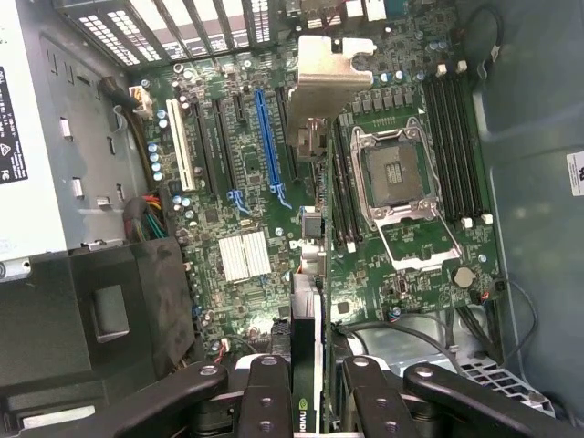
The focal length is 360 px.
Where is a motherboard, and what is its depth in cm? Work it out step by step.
Position in the image: (240, 191)
Opposite edges: (169, 203), (478, 146)
Span in the image = √((478 - 169)² + (203 - 146)²) = 314 px
Actual span ≈ 30.8 cm
Distance = focal length × actual span / span in the image = 360 × 30.8 / 314 = 35.3 cm
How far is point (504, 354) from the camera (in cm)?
37.0
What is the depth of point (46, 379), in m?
0.206
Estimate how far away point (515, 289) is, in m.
0.344
